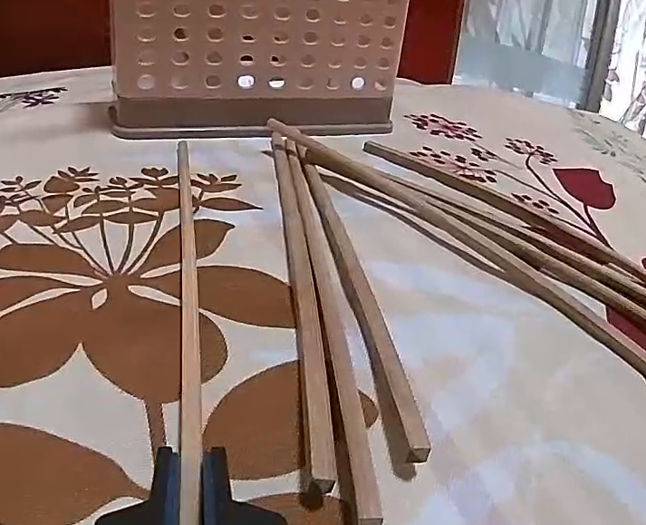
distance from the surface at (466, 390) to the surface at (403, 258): 7.3 centimetres.
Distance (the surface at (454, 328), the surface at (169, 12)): 21.4 centimetres.
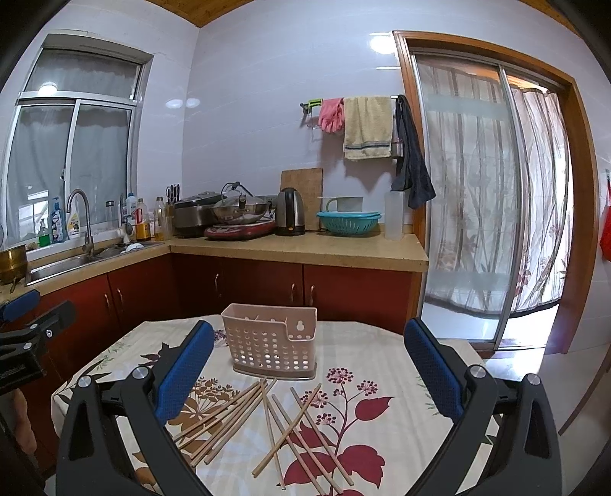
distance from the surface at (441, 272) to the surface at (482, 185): 63.1 centimetres.
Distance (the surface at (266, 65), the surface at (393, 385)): 181.6 centimetres.
